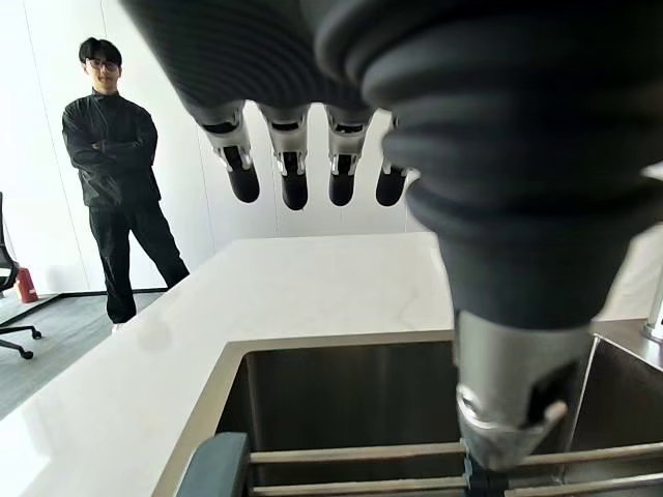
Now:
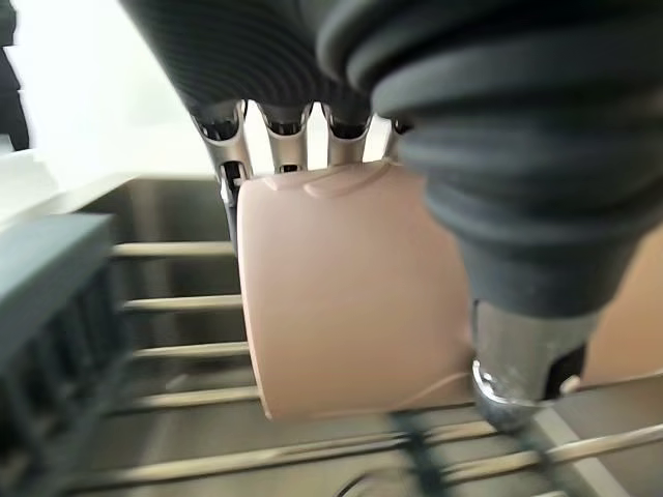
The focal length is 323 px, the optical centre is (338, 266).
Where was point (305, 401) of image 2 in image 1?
out of view
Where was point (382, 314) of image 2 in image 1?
out of view
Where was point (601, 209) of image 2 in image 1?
on the gripper
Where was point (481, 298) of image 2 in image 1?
on the gripper
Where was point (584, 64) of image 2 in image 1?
on the gripper
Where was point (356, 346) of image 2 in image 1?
out of view
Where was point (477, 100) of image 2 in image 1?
on the gripper
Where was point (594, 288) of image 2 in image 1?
on the gripper
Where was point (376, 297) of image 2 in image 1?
out of view
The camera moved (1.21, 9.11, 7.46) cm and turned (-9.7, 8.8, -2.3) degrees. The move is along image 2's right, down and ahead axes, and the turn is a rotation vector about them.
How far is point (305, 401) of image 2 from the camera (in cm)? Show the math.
Match in image 1: out of view, so can't triangulate
Depth ≈ 9.1 cm
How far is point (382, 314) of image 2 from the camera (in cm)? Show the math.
Match in image 1: out of view, so can't triangulate
Depth ≈ 8.2 cm
